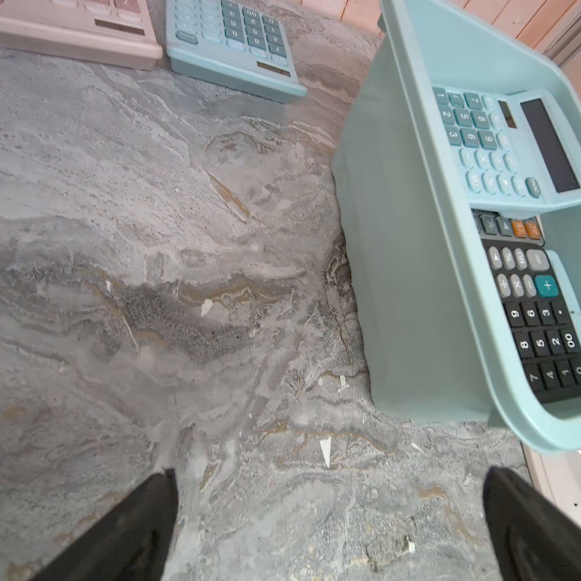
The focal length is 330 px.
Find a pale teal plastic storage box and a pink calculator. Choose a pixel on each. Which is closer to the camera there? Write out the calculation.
Pale teal plastic storage box: at (440, 349), depth ~ 17.6 cm
Pink calculator: at (101, 31), depth ~ 24.4 cm
Depths: 17.6 < 24.4
Closer to the camera: pale teal plastic storage box
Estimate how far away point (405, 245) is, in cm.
20.6
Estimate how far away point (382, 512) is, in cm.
23.9
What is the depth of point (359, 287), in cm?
27.4
